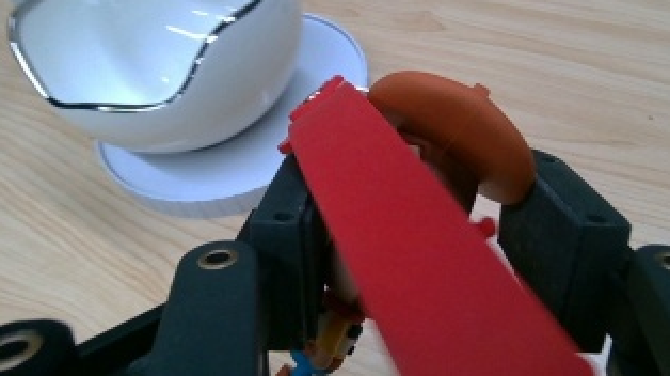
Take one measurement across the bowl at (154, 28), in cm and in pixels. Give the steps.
Physical size ~ 13.6 cm
Opposite edges: (9, 32), (299, 32)
Apparent size = 299 - 9 = 290 px
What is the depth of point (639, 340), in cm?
6.5
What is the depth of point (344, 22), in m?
0.341
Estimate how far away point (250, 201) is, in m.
0.239
